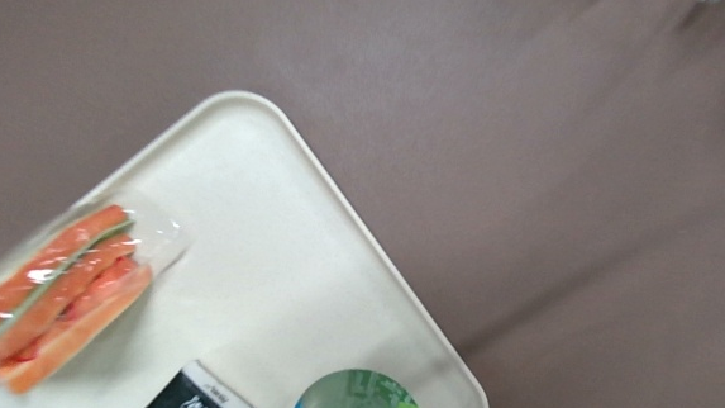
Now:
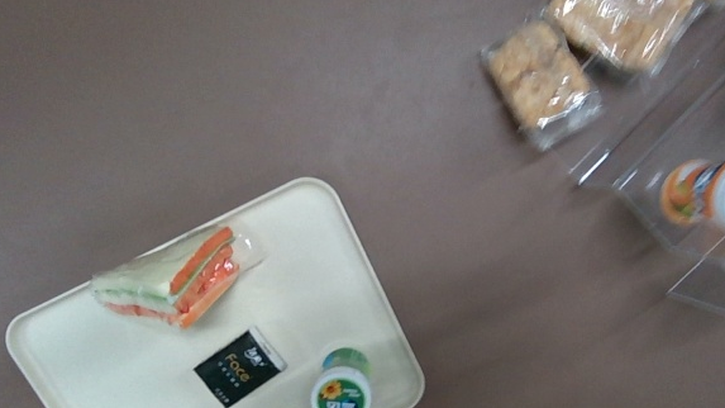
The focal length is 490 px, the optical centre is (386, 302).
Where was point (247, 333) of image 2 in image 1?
[180, 375]
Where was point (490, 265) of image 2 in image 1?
[562, 186]
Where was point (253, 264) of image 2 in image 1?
[173, 258]
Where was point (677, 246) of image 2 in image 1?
out of view
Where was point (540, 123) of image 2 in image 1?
out of view
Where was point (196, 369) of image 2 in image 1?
out of view
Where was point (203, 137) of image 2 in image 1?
[41, 60]
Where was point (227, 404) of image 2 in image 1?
out of view
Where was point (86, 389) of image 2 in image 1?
out of view
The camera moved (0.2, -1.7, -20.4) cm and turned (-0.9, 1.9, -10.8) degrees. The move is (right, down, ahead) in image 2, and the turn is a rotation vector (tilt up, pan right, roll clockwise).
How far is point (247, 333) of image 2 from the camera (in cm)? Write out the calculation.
Match in image 1: (180, 375)
Lens distortion: small
With the camera's turn undone = (180, 375) rotated by (0.9, -1.9, 10.8) degrees = (152, 326)
Disparity in x = 152 − 247 = -95 px
Pixels from centre = 152 − 386 = -234 px
Depth = (focal length × move right − pixels from centre × move ahead) / disparity = (490 × 0.2 − (-234) × (-20.4)) / (-95) = (98 − 4773.6) / (-95) = -4675.6 / (-95) = 49.2 cm
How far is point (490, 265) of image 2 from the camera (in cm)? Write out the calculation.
Match in image 1: (562, 186)
Lens distortion: small
With the camera's turn undone = (562, 186) rotated by (0.9, -1.9, 10.8) degrees = (564, 213)
Disparity in x = 564 − 490 = 74 px
Pixels from centre = 564 − 386 = 178 px
Depth = (focal length × move right − pixels from centre × move ahead) / disparity = (490 × 0.2 − 178 × (-20.4)) / 74 = (98 − (-3631.2)) / 74 = 3729.2 / 74 = 50.4 cm
